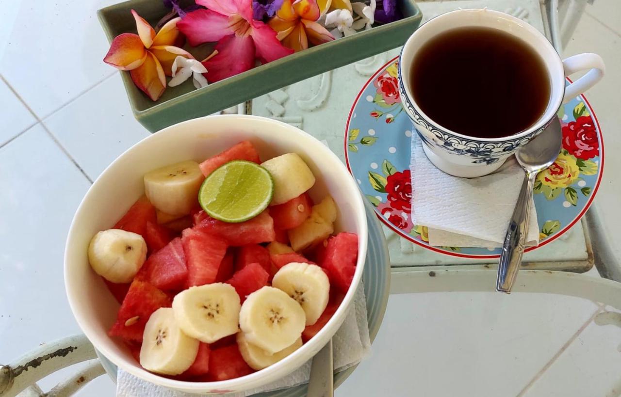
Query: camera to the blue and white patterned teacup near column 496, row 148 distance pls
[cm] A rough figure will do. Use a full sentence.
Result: The camera sees the blue and white patterned teacup near column 496, row 148 at a depth of 38 cm.
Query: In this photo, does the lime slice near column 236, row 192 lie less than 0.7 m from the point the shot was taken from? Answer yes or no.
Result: yes
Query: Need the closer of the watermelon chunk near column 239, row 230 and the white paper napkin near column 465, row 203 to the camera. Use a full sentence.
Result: In the comparison between the watermelon chunk near column 239, row 230 and the white paper napkin near column 465, row 203, the closer to the camera is the watermelon chunk.
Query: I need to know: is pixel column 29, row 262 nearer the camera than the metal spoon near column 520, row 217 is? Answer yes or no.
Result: no
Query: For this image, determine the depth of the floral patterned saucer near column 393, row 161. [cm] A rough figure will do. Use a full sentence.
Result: The floral patterned saucer near column 393, row 161 sits 45 cm from the camera.
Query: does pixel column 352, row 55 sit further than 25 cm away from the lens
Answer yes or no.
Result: yes
